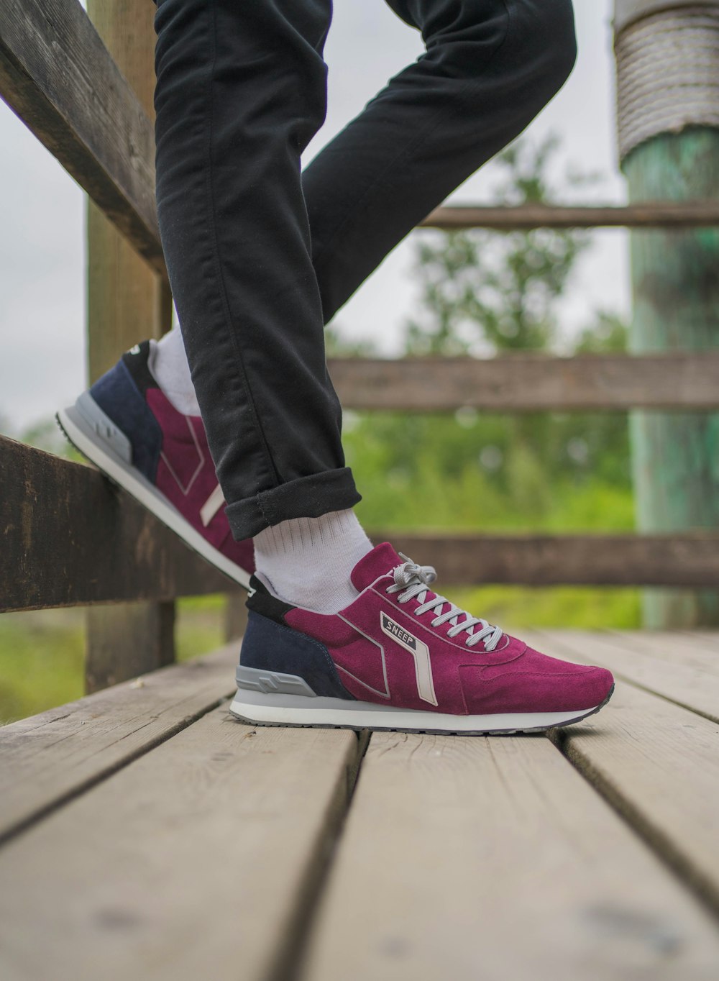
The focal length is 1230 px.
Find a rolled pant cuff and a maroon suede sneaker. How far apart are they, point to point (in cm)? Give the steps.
Rolled pant cuff: at (293, 503), depth ~ 93.6 cm
Maroon suede sneaker: at (401, 663), depth ~ 95.1 cm
Offset across the image ~ 14.9 cm
Depth offset = 95.1 - 93.6 = 1.5 cm
Total distance = sqrt(offset across the image**2 + depth offset**2) = sqrt(14.9**2 + 1.5**2) = 15.0 cm
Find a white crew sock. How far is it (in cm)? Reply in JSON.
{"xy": [313, 559], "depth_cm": 98.6}
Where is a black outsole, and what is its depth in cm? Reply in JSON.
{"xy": [431, 732], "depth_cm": 95.6}
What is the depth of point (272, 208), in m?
0.926
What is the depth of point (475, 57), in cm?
106.5
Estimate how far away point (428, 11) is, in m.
1.115
